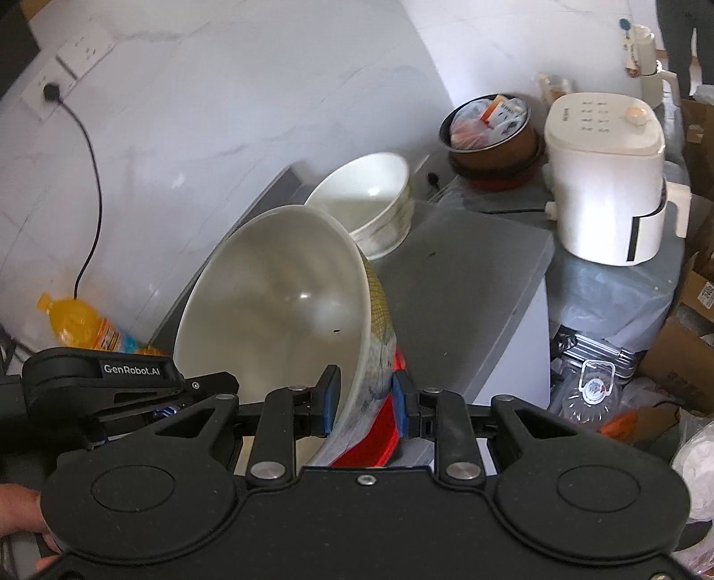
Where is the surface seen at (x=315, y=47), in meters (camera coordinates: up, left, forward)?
(0.519, 0.106, 0.548)

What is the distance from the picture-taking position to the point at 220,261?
7.40 inches

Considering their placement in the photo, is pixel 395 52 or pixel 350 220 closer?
pixel 350 220

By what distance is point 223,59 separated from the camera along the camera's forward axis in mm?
447

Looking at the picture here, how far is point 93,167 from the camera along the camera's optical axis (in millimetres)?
373

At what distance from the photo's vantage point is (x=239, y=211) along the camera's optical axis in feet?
1.924

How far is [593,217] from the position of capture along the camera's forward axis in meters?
0.415

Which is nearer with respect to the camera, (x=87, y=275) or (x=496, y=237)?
(x=496, y=237)

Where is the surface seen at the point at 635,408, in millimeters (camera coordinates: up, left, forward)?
(-276, -657, 571)

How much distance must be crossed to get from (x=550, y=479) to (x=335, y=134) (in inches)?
28.90

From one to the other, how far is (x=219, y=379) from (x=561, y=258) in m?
0.590

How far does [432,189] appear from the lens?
916 millimetres

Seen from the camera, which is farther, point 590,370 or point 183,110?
point 590,370

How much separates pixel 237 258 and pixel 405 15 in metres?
0.870

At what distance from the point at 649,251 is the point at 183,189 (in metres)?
0.806

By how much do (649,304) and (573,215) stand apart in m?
0.218

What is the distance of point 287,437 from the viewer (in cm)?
6.8

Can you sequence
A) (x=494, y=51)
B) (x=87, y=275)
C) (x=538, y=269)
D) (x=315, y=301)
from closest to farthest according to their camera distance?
(x=315, y=301) → (x=538, y=269) → (x=87, y=275) → (x=494, y=51)

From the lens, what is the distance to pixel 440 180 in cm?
91.6

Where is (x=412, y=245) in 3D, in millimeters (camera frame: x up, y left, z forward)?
(60, -55, 391)

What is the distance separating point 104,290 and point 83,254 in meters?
0.078

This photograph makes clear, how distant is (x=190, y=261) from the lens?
1.814 feet

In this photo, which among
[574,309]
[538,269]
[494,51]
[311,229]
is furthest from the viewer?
[494,51]
